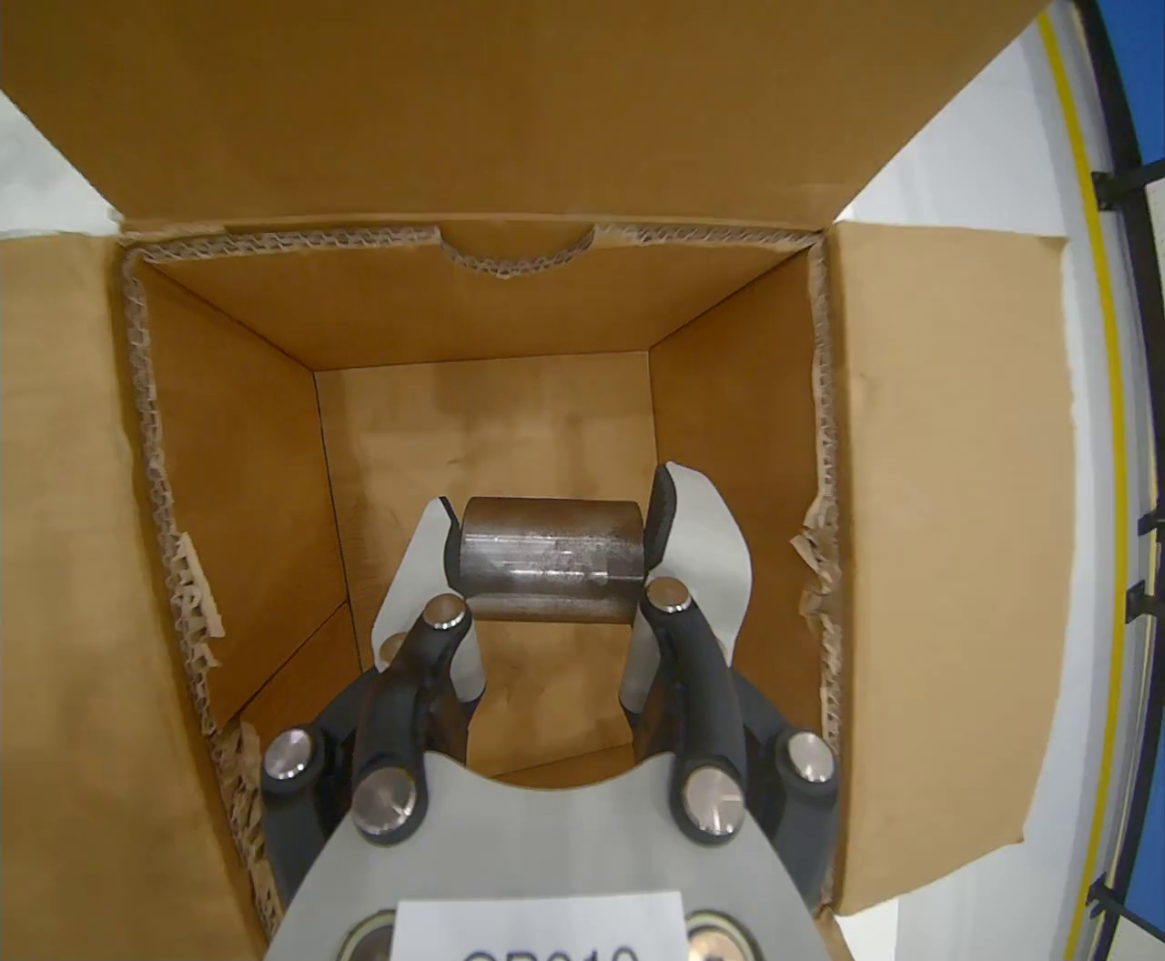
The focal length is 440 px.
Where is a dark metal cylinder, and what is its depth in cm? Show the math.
Position in the image: (551, 564)
Edge pixels: (547, 622), (550, 497)
Apparent span = sqrt((550 - 547)^2 + (622 - 497)^2) = 125 px
Actual span ≈ 3.2 cm
Distance from the camera = focal length * actual span / apparent span = 440 * 3.2 / 125 = 11.3 cm
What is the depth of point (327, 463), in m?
0.273
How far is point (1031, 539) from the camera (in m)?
0.182
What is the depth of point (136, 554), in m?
0.118
